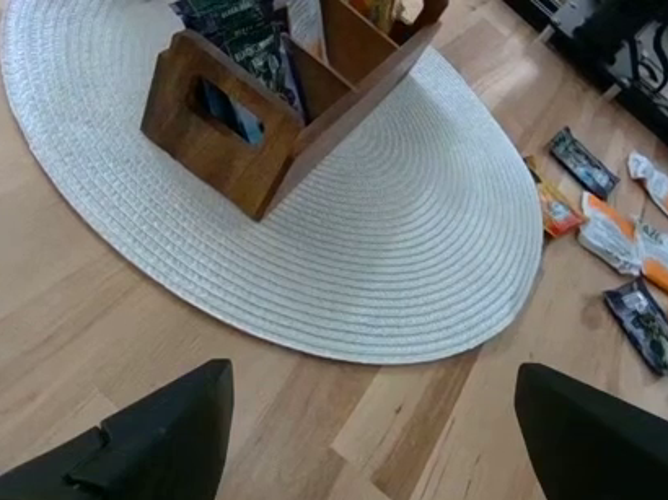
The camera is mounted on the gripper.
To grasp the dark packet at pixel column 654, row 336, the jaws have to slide right.
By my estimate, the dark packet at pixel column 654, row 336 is 40.1 centimeters from the camera.
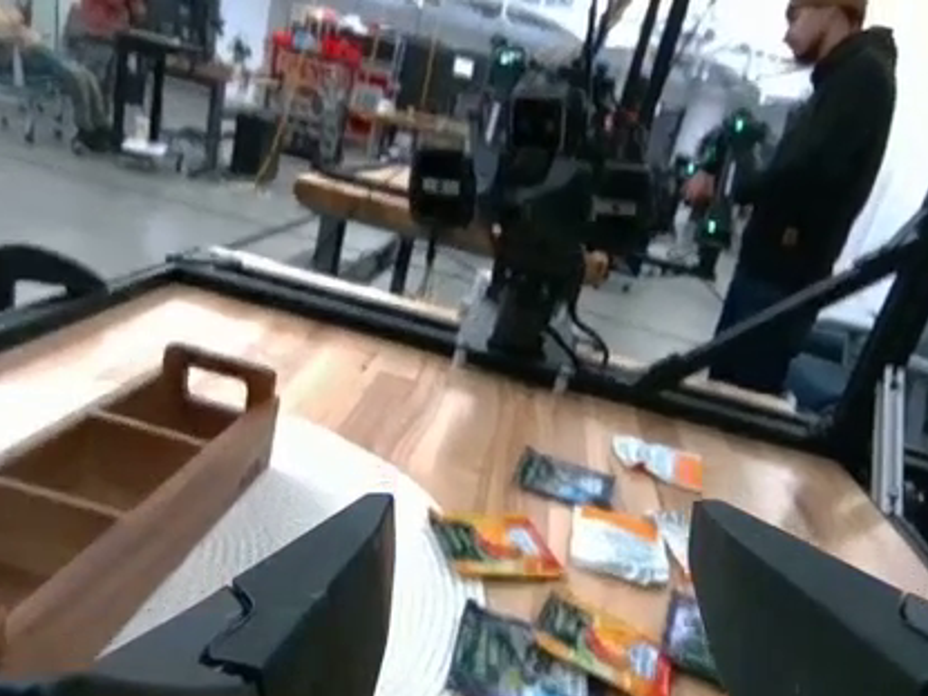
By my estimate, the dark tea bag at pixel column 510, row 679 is 34.6 centimeters from the camera.
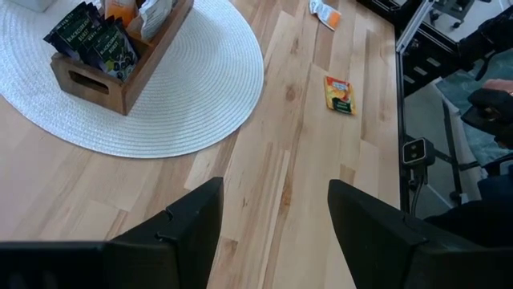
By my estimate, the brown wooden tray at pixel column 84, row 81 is 28.5 centimeters from the camera.
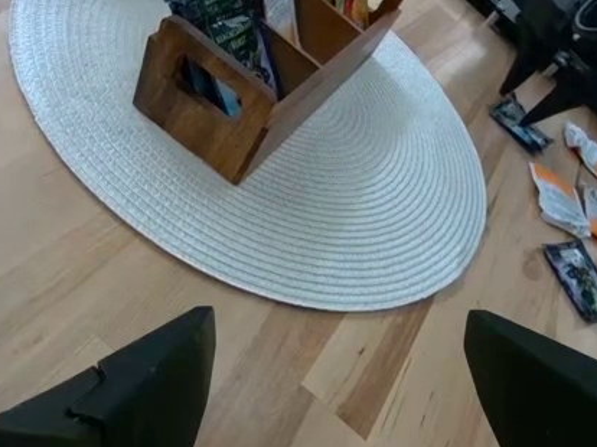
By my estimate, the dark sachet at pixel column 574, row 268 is 40.7 centimeters from the camera.
